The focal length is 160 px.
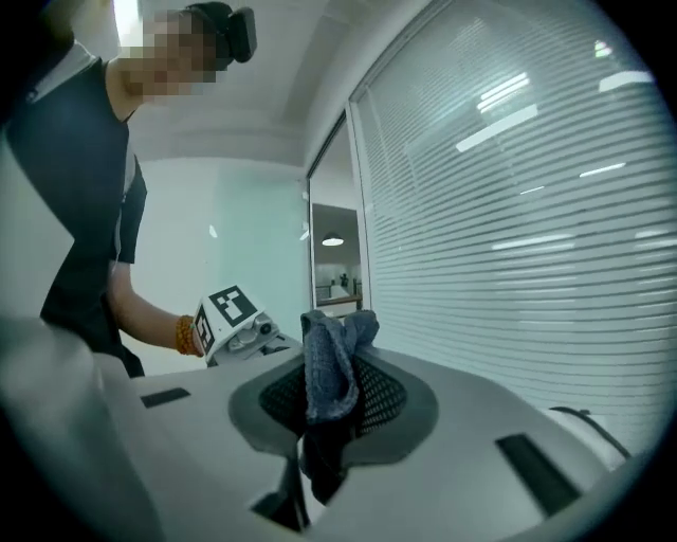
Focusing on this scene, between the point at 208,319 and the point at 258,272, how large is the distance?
1.271 metres

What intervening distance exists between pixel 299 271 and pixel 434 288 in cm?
122.9

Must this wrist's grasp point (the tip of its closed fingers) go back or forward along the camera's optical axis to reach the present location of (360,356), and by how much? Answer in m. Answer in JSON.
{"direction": "back", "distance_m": 0.019}

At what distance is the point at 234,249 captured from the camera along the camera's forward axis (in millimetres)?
1207

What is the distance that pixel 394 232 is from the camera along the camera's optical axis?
1.884ft

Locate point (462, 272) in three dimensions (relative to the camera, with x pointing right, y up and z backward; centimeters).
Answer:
(32.4, -1.8, -35.6)

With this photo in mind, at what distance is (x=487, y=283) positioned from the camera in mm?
299

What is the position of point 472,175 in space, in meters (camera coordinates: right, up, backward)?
(0.352, 0.240, -0.313)

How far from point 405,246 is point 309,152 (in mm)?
1544

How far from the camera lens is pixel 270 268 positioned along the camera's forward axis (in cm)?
133.8

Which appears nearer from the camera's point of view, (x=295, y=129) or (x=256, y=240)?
(x=256, y=240)

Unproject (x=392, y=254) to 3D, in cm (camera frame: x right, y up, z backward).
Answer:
(20.3, 4.3, -58.1)

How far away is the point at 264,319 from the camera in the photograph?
0.198 m

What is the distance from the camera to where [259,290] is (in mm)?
1270

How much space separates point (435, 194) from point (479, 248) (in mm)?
211

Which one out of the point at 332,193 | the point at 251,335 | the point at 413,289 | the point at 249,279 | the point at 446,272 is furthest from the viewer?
the point at 332,193

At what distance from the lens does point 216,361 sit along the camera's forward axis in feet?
0.449

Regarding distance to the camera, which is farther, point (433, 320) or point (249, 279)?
point (249, 279)

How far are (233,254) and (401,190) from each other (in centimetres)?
132.3

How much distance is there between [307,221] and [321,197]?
1.681 ft

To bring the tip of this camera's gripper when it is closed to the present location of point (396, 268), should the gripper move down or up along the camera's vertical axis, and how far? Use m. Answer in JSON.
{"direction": "up", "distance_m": 0.044}

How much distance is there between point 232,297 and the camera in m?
0.182

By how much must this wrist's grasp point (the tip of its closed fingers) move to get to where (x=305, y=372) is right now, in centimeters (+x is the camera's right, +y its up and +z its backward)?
(-1.2, -0.7, 2.8)

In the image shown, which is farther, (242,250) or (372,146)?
(242,250)

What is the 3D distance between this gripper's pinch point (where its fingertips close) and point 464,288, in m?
0.413

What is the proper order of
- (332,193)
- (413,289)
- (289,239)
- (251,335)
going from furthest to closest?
(332,193) → (289,239) → (413,289) → (251,335)

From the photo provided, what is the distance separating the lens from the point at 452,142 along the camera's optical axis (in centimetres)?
34.1
